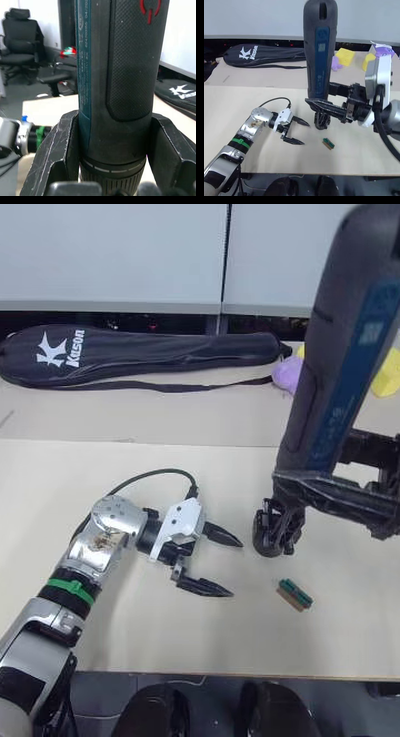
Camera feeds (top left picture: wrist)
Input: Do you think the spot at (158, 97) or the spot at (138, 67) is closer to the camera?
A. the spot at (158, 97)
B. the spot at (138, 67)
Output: B.
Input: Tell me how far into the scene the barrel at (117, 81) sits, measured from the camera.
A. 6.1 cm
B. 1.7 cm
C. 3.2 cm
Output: A.
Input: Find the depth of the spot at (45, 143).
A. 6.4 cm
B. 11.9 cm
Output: A.
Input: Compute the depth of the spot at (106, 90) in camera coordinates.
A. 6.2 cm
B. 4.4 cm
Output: A.
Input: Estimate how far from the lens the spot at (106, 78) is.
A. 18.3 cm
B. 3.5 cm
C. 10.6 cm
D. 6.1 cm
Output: D.
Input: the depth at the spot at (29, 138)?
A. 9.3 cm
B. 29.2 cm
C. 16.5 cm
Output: B.
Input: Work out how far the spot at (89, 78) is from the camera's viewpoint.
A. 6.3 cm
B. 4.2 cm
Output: A.
